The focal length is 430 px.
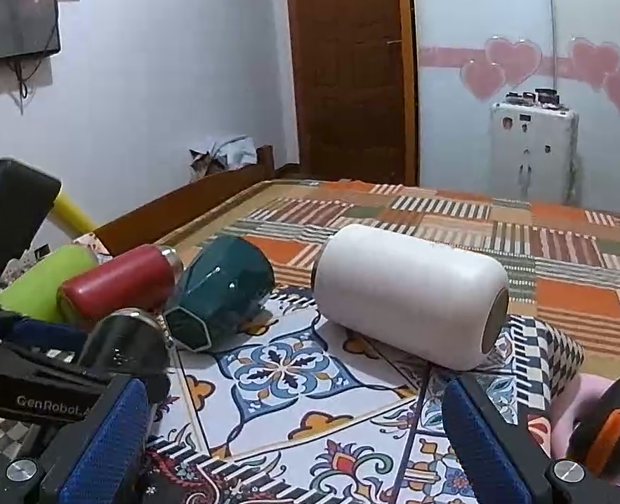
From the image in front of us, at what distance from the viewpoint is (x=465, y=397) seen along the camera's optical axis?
9.8cm

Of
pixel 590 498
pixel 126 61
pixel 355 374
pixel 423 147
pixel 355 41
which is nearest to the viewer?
pixel 590 498

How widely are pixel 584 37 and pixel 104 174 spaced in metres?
2.239

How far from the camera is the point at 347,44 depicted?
8.649ft

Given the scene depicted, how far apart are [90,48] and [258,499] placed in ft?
5.747

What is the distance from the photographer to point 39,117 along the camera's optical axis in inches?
49.93

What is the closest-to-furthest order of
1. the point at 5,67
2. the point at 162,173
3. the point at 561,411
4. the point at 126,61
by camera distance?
the point at 561,411, the point at 5,67, the point at 126,61, the point at 162,173

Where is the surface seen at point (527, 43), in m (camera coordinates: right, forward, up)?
(1.038, 1.708, 0.996)

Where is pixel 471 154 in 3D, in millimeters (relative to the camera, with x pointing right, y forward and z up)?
(813, 2047, 497)

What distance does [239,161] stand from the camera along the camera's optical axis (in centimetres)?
209.9

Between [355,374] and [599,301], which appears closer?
[355,374]

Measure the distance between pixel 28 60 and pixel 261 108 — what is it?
1725 mm

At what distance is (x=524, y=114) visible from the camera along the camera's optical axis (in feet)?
5.050

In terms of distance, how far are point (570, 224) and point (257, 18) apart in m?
2.315

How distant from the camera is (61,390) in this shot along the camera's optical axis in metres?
0.140

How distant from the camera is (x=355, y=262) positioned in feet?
1.019

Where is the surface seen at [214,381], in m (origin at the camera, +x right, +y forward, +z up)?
(-0.069, 0.299, -0.093)

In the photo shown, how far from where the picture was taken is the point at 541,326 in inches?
13.09

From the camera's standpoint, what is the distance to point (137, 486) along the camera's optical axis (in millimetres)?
206

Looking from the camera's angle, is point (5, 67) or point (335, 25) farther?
point (335, 25)

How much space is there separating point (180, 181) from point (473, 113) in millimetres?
1494

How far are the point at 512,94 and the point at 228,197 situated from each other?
129.7 cm
